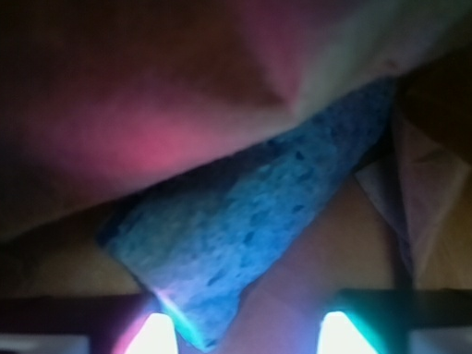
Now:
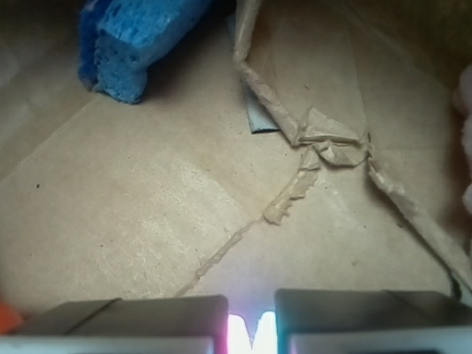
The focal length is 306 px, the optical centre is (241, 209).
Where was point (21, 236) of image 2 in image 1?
out of view
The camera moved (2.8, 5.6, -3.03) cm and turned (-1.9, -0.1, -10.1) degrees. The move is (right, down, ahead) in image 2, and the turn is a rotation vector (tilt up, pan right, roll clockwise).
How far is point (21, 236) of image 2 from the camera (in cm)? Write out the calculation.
In image 1: out of view, so can't triangulate
Estimated depth ~ 8.2 cm
